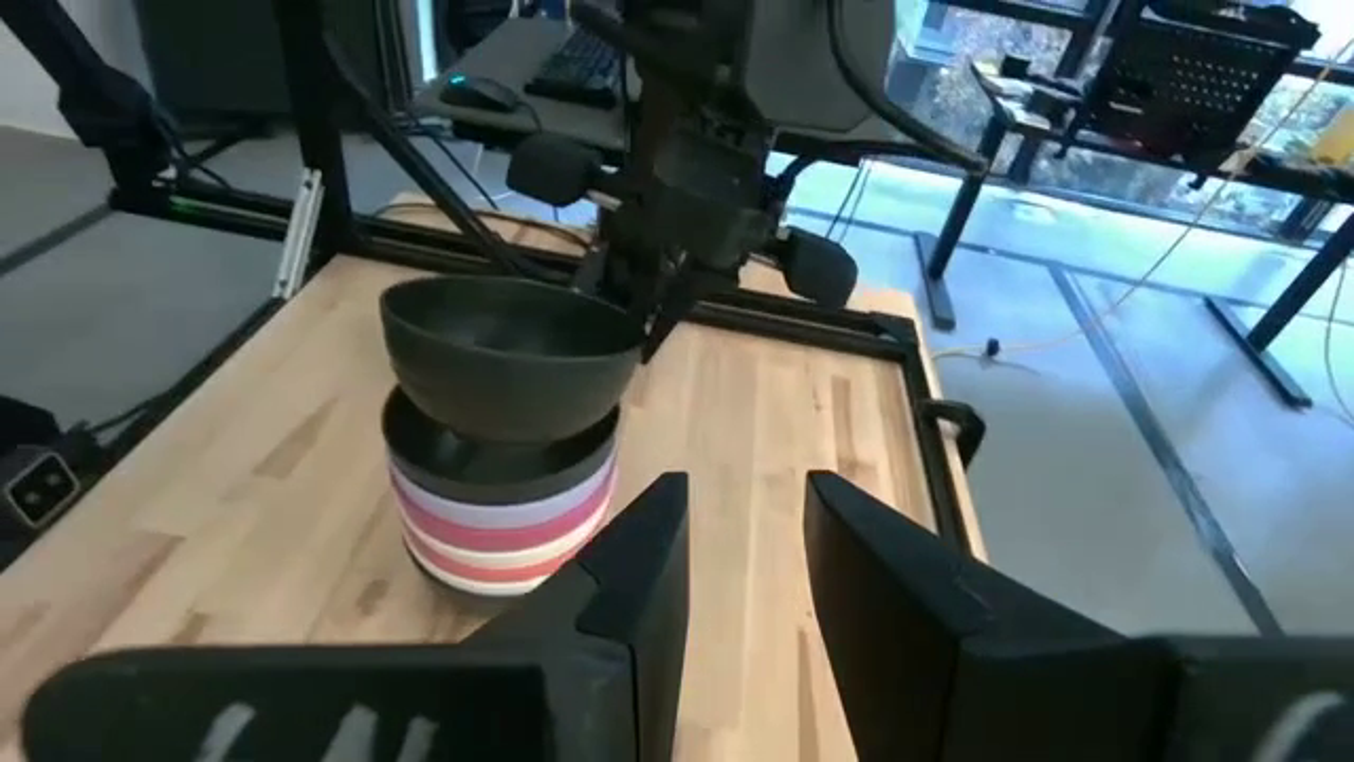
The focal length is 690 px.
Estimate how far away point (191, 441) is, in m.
0.597
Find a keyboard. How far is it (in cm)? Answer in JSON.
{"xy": [576, 77], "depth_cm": 122.6}
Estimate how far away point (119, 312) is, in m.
1.966
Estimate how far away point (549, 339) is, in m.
0.446
